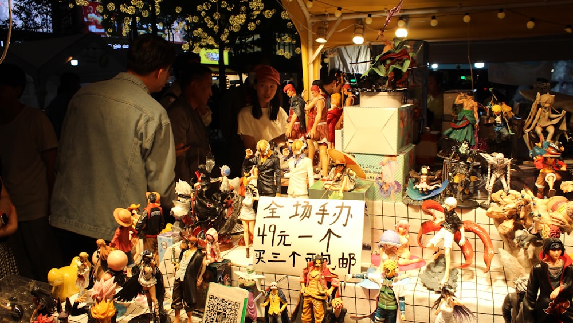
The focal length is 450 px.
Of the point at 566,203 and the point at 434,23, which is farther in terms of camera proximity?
the point at 434,23

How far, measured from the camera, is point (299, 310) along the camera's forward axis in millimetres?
2402

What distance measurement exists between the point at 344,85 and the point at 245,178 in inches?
66.0

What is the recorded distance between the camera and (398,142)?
3.12 m

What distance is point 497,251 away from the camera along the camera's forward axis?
2689 millimetres

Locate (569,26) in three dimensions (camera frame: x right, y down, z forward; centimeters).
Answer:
(300, -144, 481)

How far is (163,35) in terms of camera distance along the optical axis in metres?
5.00

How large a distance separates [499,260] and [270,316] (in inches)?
54.8

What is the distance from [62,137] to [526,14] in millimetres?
4560

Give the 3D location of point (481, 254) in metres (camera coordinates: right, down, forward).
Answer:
(1.17, 0.56, 2.73)

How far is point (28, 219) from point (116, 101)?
137cm

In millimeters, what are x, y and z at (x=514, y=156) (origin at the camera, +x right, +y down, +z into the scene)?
(1793, -36, 3557)

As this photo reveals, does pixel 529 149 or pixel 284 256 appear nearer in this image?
pixel 284 256

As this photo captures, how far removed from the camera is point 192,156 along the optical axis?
3.88 m

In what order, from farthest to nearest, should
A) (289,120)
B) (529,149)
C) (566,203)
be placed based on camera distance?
1. (289,120)
2. (529,149)
3. (566,203)

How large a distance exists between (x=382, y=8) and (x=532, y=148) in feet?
7.23

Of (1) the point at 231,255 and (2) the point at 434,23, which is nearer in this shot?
(1) the point at 231,255

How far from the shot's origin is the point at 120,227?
272cm

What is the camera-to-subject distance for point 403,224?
2.52 m

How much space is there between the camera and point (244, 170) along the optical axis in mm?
3391

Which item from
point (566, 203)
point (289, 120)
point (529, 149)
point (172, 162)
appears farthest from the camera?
point (289, 120)

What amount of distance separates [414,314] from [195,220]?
53.9 inches

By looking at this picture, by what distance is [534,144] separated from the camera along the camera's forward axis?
10.9 feet
